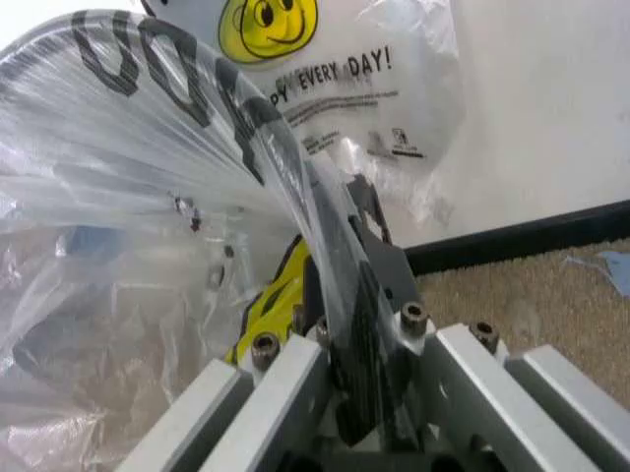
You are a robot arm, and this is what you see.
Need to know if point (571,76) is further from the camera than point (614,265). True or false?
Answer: False
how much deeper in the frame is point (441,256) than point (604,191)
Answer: Roughly 107 millimeters.
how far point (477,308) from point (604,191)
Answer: Somewhere around 186 millimeters.
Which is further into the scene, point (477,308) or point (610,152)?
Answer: Probably point (477,308).
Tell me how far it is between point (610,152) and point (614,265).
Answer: Approximately 116 millimeters.
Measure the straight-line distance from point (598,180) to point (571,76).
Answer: About 126 millimeters.
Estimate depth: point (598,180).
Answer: 389 millimeters from the camera.
